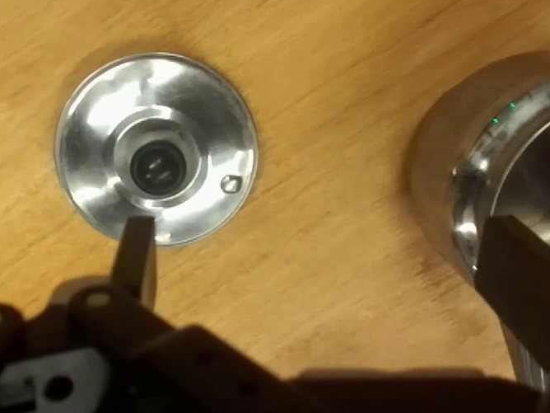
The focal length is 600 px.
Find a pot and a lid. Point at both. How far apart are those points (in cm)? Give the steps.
Pot: pixel (446, 160), depth ≈ 25.8 cm
Lid: pixel (156, 147), depth ≈ 26.5 cm
Difference across the image ≈ 12.4 cm
Depth difference = 26.5 - 25.8 = 0.7 cm
Distance = sqrt(difference across the image^2 + depth difference^2) = sqrt(12.4^2 + 0.7^2) = 12.4 cm
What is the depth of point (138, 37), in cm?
27.6
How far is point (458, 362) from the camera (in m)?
0.34
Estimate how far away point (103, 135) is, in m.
0.28
